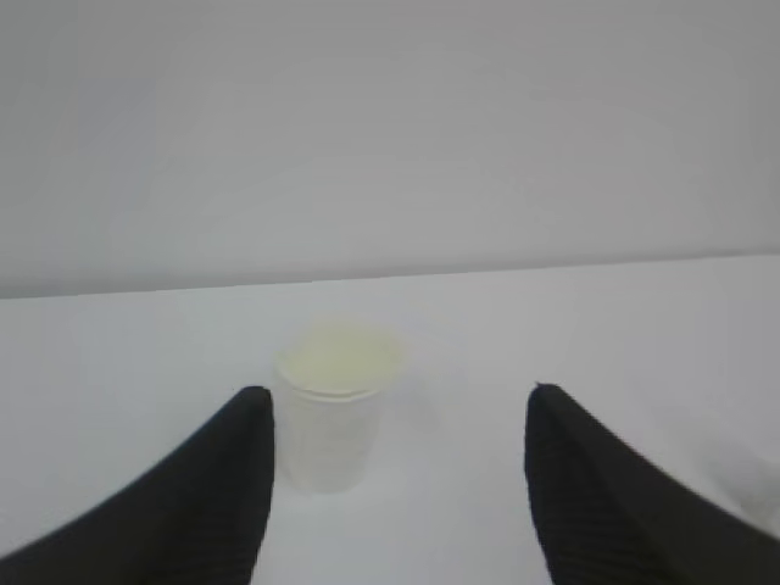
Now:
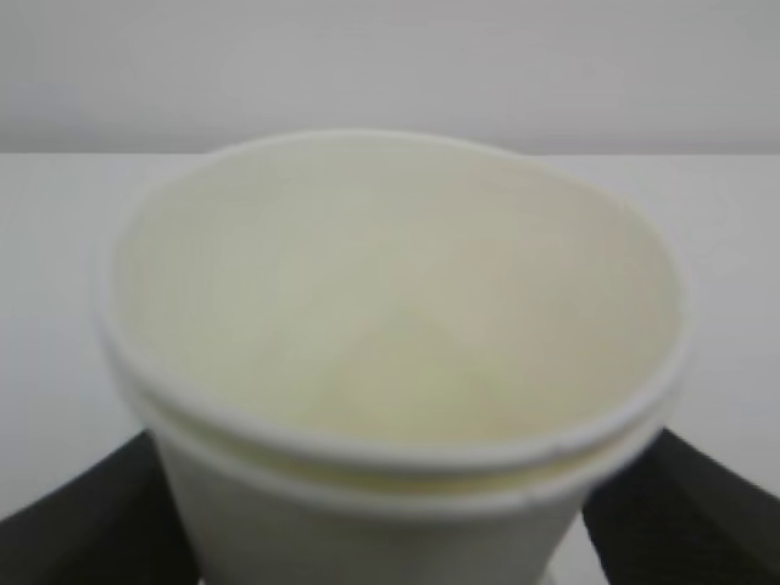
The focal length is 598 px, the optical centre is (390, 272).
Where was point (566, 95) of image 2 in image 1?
[420, 235]
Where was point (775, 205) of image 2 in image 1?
[530, 292]
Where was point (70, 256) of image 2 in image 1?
[176, 344]
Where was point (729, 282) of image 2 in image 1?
[487, 337]
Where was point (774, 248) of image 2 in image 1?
[517, 317]
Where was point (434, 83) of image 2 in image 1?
[347, 234]
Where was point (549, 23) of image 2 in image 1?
[405, 203]
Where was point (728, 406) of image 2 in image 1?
[464, 391]
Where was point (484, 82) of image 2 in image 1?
[374, 232]
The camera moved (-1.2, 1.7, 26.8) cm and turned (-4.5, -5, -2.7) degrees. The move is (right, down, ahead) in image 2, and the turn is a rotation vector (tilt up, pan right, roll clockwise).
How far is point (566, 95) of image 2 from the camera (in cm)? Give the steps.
Match in image 1: (420, 235)
Lens distortion: small
Corrected for the turn = (420, 235) rotated by (4.5, 5, 2.7) degrees = (476, 190)
Parallax in y = 190 - 95 = 95 px
Pixels from centre = 190 - 272 = -82 px
Depth = (focal length * move down - pixels from centre * move ahead) / parallax = (598 * 1.7 - (-82) * 26.8) / 95 = (1016.6 - (-2197.6)) / 95 = 3214.2 / 95 = 33.8 cm
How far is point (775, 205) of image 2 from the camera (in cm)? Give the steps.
Match in image 1: (530, 292)
Lens distortion: small
Corrected for the turn = (530, 292) rotated by (4.5, 5, 2.7) degrees = (586, 253)
Parallax in x = 586 - 775 = -189 px
Pixels from centre = 586 - 390 = 196 px
Depth = (focal length * move right - pixels from centre * move ahead) / parallax = (598 * (-1.2) - 196 * 26.8) / (-189) = (-717.6 - 5252.8) / (-189) = -5970.4 / (-189) = 31.6 cm
